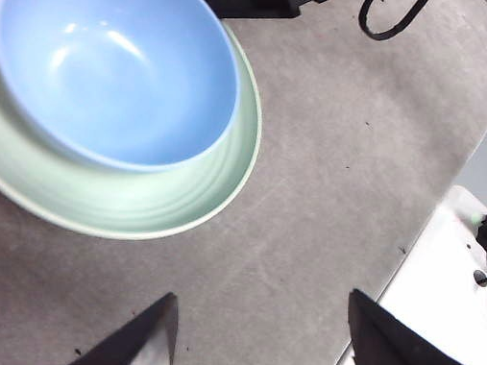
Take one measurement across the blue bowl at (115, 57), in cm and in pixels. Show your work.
Actual size ≈ 15.3 cm
Opposite edges: (0, 69), (236, 69)
Size in the image = 236 − 0 = 236 px
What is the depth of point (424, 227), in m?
0.491
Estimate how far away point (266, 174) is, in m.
0.425
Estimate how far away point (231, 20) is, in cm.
50.0
